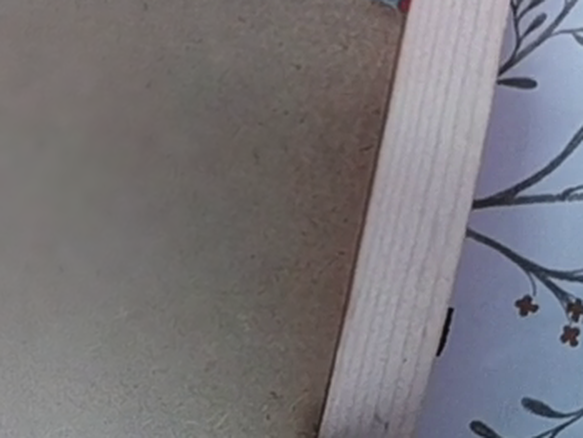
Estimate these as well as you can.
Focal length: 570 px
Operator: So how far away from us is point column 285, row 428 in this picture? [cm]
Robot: I'd estimate 10.9 centimeters.
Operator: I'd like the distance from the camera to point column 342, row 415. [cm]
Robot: Point column 342, row 415 sits about 9.6 centimeters away.
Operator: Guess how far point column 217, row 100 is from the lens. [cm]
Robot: I'd say 10.8 centimeters.
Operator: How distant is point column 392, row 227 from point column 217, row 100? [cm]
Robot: Estimated: 4.2 centimeters.
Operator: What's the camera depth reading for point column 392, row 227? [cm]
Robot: 9.1 centimeters.
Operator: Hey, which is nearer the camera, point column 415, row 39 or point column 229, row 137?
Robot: Point column 415, row 39 is closest.
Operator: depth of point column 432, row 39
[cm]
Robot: It's about 8.8 centimeters away.
